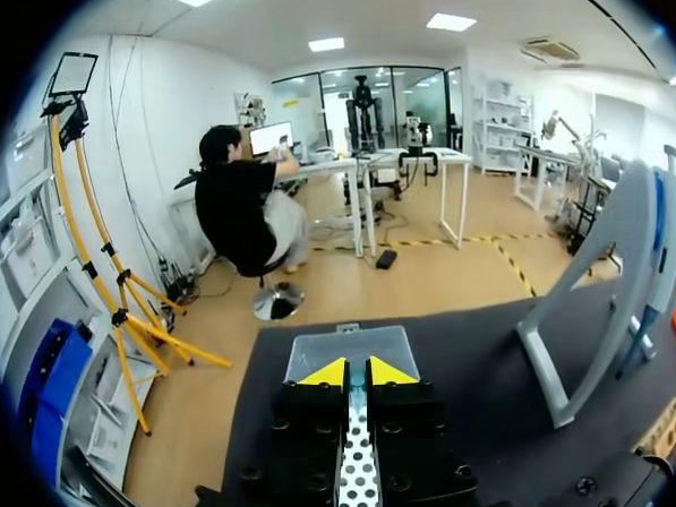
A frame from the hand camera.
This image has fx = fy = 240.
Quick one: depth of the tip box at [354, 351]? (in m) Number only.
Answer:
0.27
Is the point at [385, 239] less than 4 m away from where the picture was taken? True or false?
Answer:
True.
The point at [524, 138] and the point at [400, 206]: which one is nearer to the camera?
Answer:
point at [400, 206]
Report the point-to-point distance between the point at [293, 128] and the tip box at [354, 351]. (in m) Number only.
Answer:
5.64
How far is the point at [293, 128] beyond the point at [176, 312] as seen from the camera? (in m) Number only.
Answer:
3.33
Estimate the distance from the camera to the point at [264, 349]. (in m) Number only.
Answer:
0.32
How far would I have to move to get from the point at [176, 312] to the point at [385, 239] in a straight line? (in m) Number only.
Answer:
1.90
